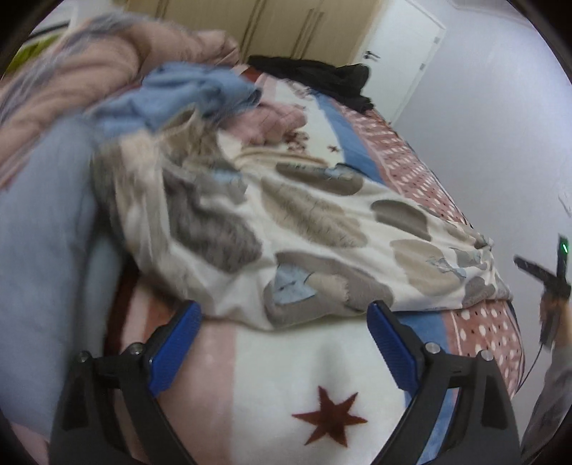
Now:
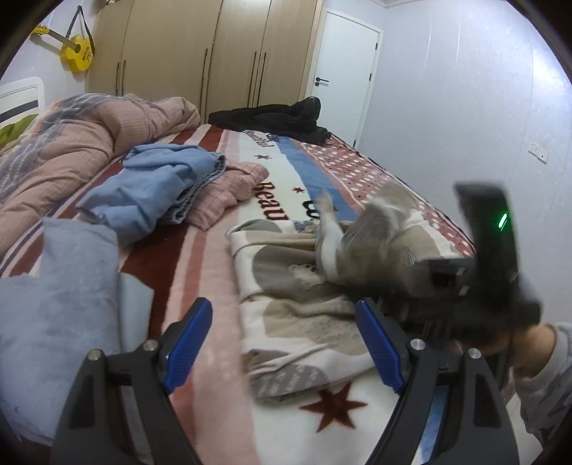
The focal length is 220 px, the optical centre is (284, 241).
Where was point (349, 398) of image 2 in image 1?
[350, 411]
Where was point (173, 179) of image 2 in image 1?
[196, 98]
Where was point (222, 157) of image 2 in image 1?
[258, 91]
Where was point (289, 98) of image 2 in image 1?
[335, 62]
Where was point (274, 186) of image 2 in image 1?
[308, 137]
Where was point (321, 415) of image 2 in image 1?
[314, 426]
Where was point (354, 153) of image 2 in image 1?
[392, 132]
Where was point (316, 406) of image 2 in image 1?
[312, 416]
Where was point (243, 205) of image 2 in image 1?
[270, 147]
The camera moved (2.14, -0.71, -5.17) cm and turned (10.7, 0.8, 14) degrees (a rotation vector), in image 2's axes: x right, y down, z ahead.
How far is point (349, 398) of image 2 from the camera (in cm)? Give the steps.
Match in image 1: (350, 411)
Lens distortion: too large to triangulate
Depth by eye ≈ 14.6 cm
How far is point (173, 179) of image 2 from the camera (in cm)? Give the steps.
Match in image 1: (196, 98)
Lens distortion: too large to triangulate
Depth by eye ≈ 25.0 cm
